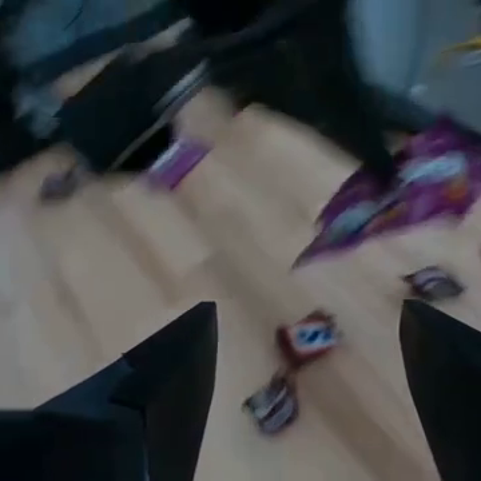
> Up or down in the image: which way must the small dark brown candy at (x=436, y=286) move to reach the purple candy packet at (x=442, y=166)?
Up
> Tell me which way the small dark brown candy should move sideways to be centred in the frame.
Left
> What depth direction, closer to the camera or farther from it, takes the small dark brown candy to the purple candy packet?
Closer
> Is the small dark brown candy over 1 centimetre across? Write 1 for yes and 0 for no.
1
